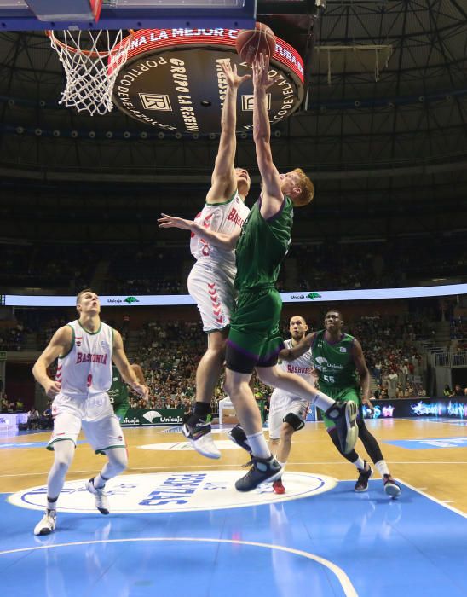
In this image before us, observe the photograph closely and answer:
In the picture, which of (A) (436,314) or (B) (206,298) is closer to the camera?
(B) (206,298)

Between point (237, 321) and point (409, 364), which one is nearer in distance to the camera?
point (237, 321)

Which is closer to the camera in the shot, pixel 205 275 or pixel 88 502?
pixel 205 275

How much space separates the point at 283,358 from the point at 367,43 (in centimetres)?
2101

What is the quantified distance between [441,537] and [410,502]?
1535mm

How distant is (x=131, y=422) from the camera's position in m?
23.1

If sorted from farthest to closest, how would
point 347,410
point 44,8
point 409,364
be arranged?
point 409,364, point 347,410, point 44,8

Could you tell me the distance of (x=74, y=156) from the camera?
98.8ft

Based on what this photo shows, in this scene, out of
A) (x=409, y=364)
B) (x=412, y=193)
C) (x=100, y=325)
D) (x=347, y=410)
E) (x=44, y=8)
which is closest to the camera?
(x=44, y=8)

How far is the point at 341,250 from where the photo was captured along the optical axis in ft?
118

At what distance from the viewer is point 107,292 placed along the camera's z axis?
32188 mm

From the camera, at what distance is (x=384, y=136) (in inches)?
1143

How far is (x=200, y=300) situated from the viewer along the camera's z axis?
4410mm

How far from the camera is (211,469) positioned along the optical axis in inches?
365

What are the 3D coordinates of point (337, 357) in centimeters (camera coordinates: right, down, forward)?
(128, 73, 709)

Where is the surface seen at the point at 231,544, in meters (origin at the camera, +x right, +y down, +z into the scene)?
(-0.02, 1.98, 4.63)

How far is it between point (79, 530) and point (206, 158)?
1055 inches

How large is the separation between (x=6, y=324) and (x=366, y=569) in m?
31.7

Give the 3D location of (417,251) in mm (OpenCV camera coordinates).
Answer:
(11217, -2876, 34938)

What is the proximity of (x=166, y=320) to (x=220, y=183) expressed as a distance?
30.4 metres

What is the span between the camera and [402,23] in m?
22.0

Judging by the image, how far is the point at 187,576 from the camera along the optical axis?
3.87m

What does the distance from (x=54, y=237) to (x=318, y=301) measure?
1631 centimetres
